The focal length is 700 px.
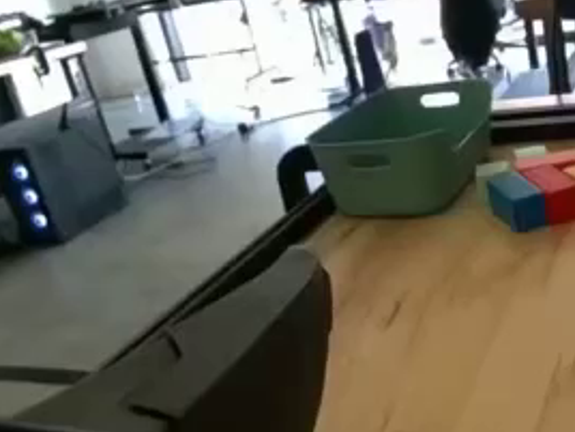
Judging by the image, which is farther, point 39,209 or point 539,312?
point 39,209

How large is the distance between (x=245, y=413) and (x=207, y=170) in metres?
3.85

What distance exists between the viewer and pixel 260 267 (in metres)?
0.60

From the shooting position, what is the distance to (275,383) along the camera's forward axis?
0.276 ft

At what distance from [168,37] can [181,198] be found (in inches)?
44.83

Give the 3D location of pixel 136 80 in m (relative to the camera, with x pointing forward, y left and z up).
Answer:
(4.380, 0.871, 0.813)

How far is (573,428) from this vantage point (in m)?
0.33

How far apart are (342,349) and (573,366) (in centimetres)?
15.2

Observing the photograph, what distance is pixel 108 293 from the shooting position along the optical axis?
275.2cm

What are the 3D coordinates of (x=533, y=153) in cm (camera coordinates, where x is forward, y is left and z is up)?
(62.9, -23.2, 5.8)

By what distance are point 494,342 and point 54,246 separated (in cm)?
320.9

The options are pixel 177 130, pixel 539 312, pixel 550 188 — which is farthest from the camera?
pixel 177 130

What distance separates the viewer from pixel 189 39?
4222 mm

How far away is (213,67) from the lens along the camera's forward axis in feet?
13.87

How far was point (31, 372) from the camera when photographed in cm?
237.5

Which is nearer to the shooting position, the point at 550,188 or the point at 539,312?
the point at 539,312

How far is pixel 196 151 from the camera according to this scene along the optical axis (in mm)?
4243

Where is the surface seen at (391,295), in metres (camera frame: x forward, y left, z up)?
(0.510, -0.077, -0.058)

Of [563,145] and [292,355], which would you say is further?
[563,145]

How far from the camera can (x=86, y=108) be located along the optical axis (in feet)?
12.48

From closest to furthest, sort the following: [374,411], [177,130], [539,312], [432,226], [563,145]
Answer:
[374,411], [539,312], [432,226], [563,145], [177,130]

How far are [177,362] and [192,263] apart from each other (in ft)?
9.02

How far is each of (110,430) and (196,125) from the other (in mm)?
4306
